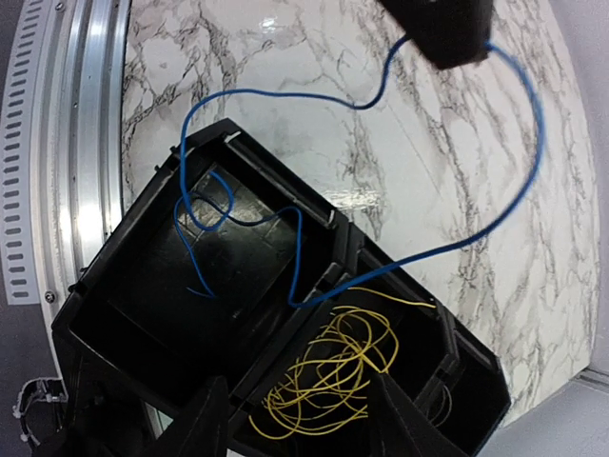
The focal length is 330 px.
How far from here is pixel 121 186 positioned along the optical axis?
0.236m

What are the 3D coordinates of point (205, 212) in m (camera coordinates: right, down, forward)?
(-0.071, -0.010, 0.250)

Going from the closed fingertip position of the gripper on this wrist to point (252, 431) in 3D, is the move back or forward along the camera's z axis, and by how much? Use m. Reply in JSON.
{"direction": "forward", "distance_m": 0.104}

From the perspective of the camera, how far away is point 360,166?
0.936ft

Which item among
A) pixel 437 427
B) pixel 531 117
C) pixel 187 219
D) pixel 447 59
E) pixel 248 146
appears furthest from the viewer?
pixel 531 117

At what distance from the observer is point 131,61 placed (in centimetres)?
23.4

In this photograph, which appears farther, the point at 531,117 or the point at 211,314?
the point at 531,117

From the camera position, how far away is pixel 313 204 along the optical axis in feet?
0.758

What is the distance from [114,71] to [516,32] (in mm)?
535

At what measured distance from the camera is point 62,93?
220mm

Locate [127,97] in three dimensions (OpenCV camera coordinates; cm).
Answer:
(-14.0, -10.6, 23.4)

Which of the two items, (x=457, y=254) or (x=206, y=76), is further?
(x=457, y=254)

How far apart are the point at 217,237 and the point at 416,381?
0.628 ft

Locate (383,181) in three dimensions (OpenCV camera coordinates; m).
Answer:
(0.079, -0.041, 0.291)

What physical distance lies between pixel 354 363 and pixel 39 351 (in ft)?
0.924

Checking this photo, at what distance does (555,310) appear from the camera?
0.368 metres

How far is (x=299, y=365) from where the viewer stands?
0.848 feet

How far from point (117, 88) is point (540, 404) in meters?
0.699

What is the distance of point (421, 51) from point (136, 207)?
0.510 ft

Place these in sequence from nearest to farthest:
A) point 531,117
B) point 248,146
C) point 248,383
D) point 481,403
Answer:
1. point 248,383
2. point 248,146
3. point 481,403
4. point 531,117

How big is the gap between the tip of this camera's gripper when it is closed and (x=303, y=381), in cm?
18.9

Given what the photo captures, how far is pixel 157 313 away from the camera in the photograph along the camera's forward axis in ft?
0.778

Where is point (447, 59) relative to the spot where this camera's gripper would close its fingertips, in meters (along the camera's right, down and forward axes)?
(0.035, -0.092, -0.028)

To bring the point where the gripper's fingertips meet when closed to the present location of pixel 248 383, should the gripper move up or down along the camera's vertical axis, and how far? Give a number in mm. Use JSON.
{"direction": "down", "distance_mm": 41}

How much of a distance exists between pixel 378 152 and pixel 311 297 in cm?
16.3

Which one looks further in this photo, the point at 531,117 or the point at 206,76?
the point at 531,117

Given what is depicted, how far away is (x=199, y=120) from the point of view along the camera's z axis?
9.84 inches
